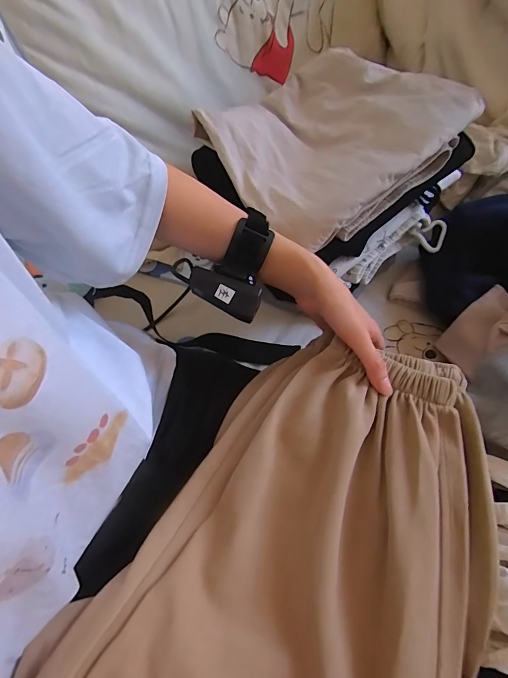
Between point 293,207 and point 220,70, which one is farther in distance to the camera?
point 220,70

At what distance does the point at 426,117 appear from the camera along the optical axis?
37.1 cm

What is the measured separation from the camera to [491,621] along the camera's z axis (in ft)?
0.909

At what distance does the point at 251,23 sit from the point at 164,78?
0.535 feet

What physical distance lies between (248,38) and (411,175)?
0.344 metres

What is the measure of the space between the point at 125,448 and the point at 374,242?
0.372 m

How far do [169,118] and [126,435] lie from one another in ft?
1.364

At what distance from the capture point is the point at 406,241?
51.2 cm

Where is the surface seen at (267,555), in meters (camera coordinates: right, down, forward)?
(0.011, 0.173, 0.289)

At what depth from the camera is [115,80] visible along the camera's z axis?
1.399ft

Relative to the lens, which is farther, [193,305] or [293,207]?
[193,305]

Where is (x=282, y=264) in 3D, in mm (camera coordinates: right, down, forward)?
(26, -69, 331)

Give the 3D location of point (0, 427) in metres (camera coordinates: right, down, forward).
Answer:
(-0.128, 0.045, 0.182)

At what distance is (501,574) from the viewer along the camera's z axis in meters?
0.284

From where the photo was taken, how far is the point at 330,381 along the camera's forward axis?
13.56 inches

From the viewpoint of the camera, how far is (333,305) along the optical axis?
0.337 meters

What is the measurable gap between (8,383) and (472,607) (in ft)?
1.200

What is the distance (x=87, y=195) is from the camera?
0.253 metres

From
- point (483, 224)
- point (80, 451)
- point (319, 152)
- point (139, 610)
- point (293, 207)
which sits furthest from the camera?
point (483, 224)

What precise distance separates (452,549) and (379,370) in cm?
15.4

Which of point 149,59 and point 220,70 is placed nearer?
point 149,59

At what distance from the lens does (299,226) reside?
36.8 centimetres

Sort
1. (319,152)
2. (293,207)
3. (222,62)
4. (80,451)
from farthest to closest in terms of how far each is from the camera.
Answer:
(222,62) → (319,152) → (293,207) → (80,451)
